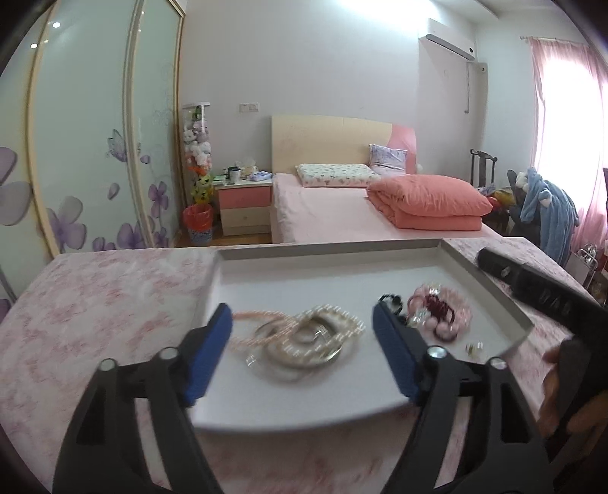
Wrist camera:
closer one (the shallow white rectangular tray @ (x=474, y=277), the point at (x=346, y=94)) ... The shallow white rectangular tray @ (x=474, y=277)
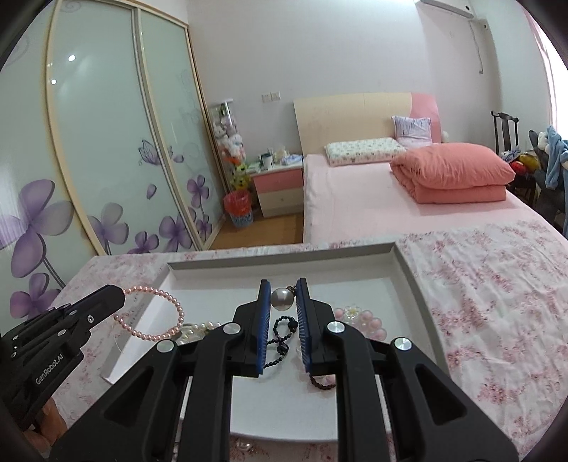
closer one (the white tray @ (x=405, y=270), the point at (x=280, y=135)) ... The white tray @ (x=405, y=270)
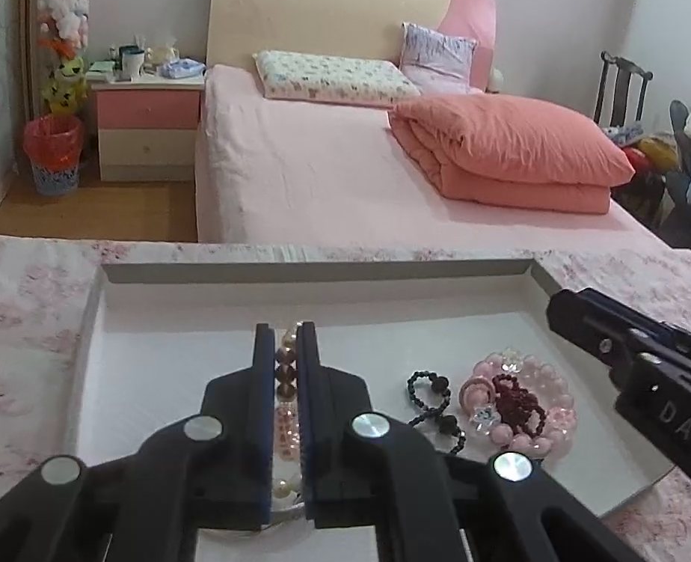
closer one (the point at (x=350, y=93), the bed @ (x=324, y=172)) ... The bed @ (x=324, y=172)
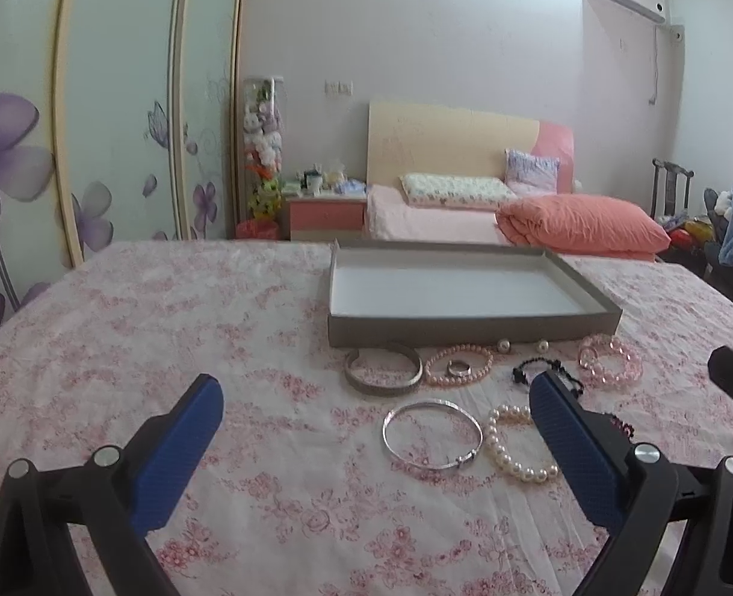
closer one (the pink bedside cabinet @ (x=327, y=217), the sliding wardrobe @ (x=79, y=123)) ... The sliding wardrobe
